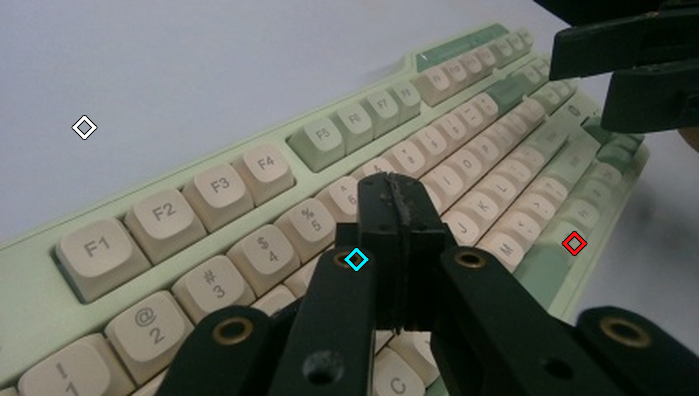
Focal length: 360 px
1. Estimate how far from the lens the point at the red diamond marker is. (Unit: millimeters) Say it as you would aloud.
One hundred sixty-four millimetres
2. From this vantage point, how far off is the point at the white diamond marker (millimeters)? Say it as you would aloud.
One hundred sixty millimetres
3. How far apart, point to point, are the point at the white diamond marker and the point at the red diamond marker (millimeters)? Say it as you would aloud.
Two hundred twenty-nine millimetres
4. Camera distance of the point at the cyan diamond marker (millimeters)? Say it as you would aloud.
Seventy-two millimetres
